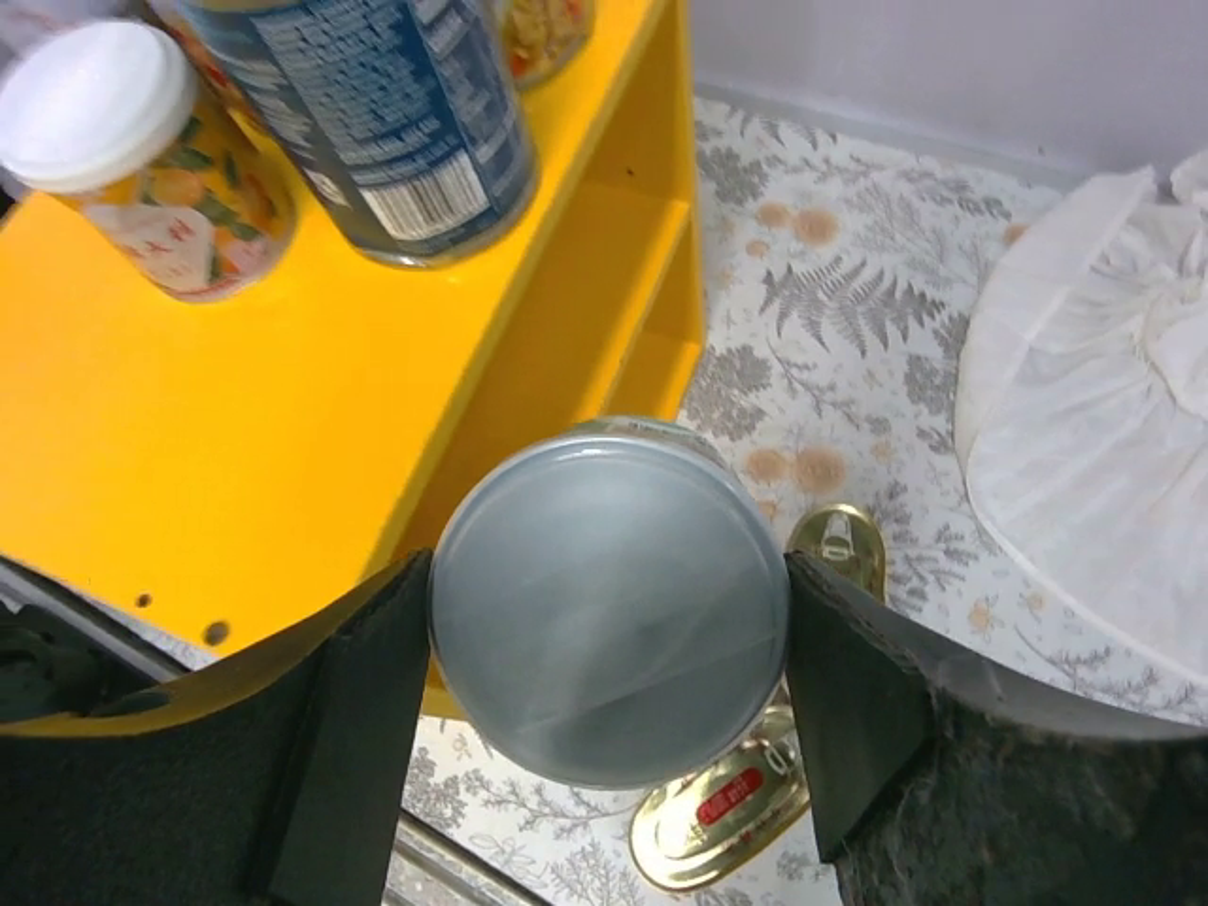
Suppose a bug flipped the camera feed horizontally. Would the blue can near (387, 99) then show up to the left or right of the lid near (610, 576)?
Right
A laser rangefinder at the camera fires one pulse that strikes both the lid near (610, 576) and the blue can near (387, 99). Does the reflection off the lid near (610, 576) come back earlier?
Yes
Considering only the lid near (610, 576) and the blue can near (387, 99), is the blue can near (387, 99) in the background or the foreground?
The background
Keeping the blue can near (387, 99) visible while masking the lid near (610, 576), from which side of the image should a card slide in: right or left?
Right
